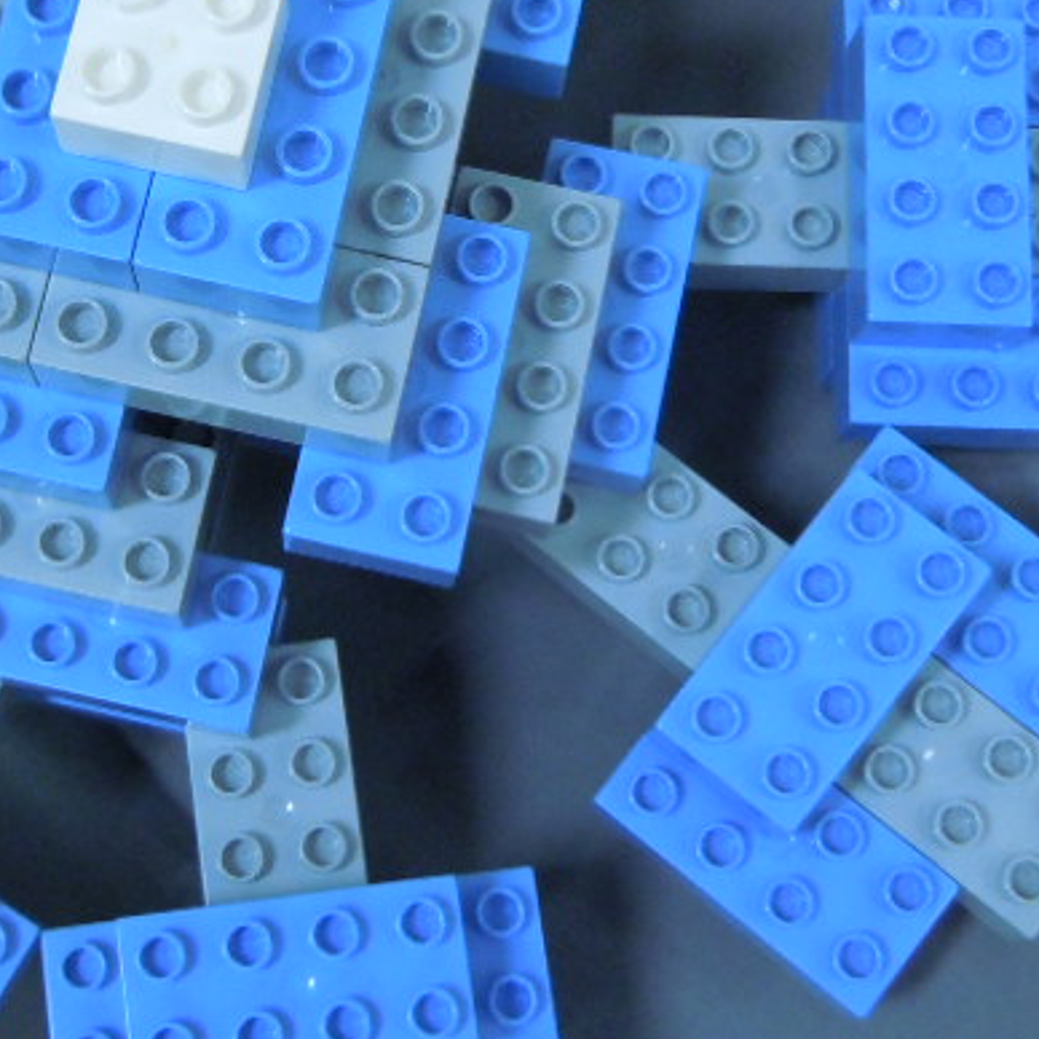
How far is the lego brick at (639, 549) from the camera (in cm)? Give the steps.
Endpoints: (569, 487), (736, 615)
Physical size ≈ 4.3 cm
Apparent size = √((736 − 569)² + (615 − 487)²) = 210 px
Focal length ≈ 2370 px
Distance from the camera = focal length × physical size ÷ apparent size = 2370 × 4.3 ÷ 210 = 48.5 cm
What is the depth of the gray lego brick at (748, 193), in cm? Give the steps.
Endpoints: (612, 144), (853, 144)
Physical size ≈ 5.0 cm
Apparent size = 853 − 612 = 241 px
Distance from the camera = focal length × physical size ÷ apparent size = 2370 × 5.0 ÷ 241 = 49.2 cm
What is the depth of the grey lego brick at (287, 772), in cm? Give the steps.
Endpoints: (285, 645), (317, 892)
Physical size ≈ 4.9 cm
Apparent size = √((317 − 285)² + (892 − 645)²) = 249 px
Distance from the camera = focal length × physical size ÷ apparent size = 2370 × 4.9 ÷ 249 = 46.6 cm
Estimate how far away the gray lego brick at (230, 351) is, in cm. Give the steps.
Endpoints: (43, 296), (412, 364)
Physical size ≈ 6.5 cm
Apparent size = √((412 − 43)² + (364 − 296)²) = 375 px
Distance from the camera = focal length × physical size ÷ apparent size = 2370 × 6.5 ÷ 375 = 41.1 cm
